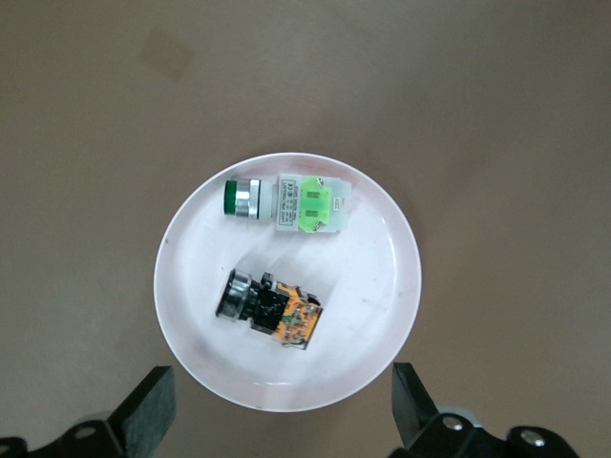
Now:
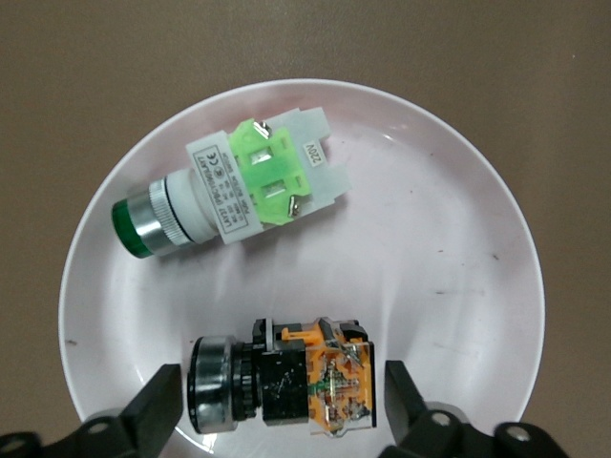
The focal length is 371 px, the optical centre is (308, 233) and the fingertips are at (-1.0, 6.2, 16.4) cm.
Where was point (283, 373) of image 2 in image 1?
[273, 304]
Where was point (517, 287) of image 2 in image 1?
[403, 314]
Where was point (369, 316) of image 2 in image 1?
[323, 296]
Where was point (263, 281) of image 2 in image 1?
[276, 253]
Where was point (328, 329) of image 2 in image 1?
[300, 293]
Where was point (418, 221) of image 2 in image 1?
[370, 259]
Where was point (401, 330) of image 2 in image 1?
[336, 311]
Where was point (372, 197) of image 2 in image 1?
[354, 236]
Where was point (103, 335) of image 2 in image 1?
[178, 244]
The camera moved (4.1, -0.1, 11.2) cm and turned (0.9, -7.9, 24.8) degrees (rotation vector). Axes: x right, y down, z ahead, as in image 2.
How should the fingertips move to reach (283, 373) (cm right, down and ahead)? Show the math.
Same point in image 1: (273, 304)
Lens distortion: small
With the camera's turn undone = (273, 304) rotated by (-0.9, 7.9, -24.8) degrees = (357, 307)
Disparity in x = 357 − 283 = 74 px
Pixels from centre = 357 − 308 = 49 px
Depth = (focal length × move right − pixels from centre × move ahead) / disparity = (371 × 4.1 − 49 × 11.2) / 74 = (1521.1 − 548.8) / 74 = 972.3 / 74 = 13.1 cm
Right of the camera = (x − centre x) × depth / focal length = (283 − 308) × 13.1 / 371 = -0.9 cm
Down from the camera = (y − centre y) × depth / focal length = (373 − 233) × 13.1 / 371 = 4.9 cm
Offset = (right, down, depth) − fingertips = (-0.9, 4.9, 13.1) − (-1.0, 6.2, 16.4) = (0.1, -1.3, -3.3) cm
Between the fingers? maybe
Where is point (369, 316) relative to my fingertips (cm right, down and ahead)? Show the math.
Same point in image 1: (323, 296)
Lens distortion: small
With the camera's turn undone = (323, 296) rotated by (-0.9, 7.9, -24.8) degrees = (400, 280)
Disparity in y = 280 − 316 = -36 px
Pixels from centre = 280 − 233 = 47 px
Depth = (focal length × move down − pixels from centre × move ahead) / disparity = (371 × (-0.1) − 47 × 11.2) / (-36) = (-37.1 − 526.4) / (-36) = -563.5 / (-36) = 15.7 cm
Right of the camera = (x − centre x) × depth / focal length = (369 − 308) × 15.7 / 371 = 2.6 cm
Down from the camera = (y − centre y) × depth / focal length = (316 − 233) × 15.7 / 371 = 3.5 cm
Offset = (right, down, depth) − fingertips = (2.6, 3.5, 15.7) − (-1.0, 6.2, 16.4) = (3.6, -2.7, -0.7) cm
Between the fingers? no
